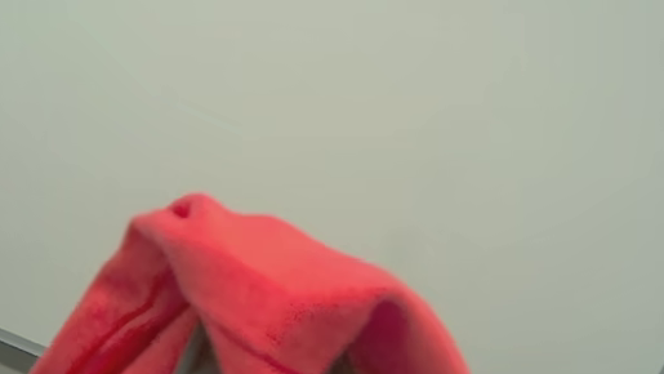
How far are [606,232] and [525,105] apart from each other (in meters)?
0.14

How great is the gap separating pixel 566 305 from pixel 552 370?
74mm

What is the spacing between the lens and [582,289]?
638 millimetres

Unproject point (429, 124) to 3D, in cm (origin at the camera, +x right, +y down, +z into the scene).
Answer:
(9.1, -5.8, 62.7)

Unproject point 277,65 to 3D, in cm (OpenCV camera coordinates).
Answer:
(-5.5, -12.1, 64.1)

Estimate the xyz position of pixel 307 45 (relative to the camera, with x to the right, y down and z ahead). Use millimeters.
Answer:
(-25, -137, 630)

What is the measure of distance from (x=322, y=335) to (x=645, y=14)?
1.870 ft

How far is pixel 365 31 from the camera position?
0.61m

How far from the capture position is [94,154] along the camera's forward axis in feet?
2.33

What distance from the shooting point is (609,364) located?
0.65 m

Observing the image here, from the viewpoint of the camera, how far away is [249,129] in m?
0.67

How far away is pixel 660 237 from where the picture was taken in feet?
2.01

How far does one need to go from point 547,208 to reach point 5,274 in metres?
0.66

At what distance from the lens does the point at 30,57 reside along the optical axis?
27.35 inches

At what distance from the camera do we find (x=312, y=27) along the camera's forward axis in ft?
2.05

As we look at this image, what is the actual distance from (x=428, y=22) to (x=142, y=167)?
13.42 inches

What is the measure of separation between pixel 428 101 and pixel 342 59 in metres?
0.09

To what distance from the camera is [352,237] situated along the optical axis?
67.3cm
